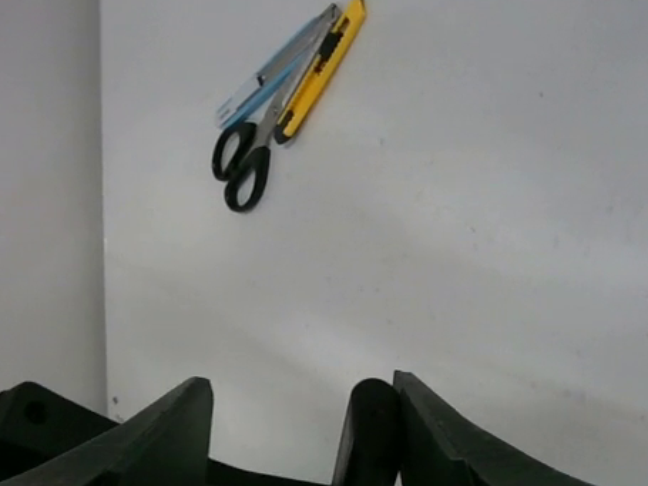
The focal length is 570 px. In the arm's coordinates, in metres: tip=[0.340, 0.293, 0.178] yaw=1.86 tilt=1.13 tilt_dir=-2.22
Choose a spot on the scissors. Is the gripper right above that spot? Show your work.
Scissors: at (251, 158)
Spot straight below the gripper: (580, 342)
Gap right in the picture ≈ -0.233 m
Gap up in the picture ≈ 0.116 m
Picture right, in the arm's axes = (cos(yaw), sin(yaw)) = (cos(1.86), sin(1.86)) = (-0.285, 0.958)
Picture up, in the arm's axes = (-sin(yaw), cos(yaw)) = (-0.958, -0.285)
Move = gap right * picture right + gap up * picture up = -0.233 * (-0.285, 0.958) + 0.116 * (-0.958, -0.285) = (-0.045, -0.256) m
New position = tip + move = (0.340, 0.293) + (-0.045, -0.256) = (0.295, 0.037) m
Distance to move = sqrt((-0.045)^2 + (-0.256)^2) = 0.260 m
Lined up (within 0.02 m)? 0.260 >= 0.02, so no
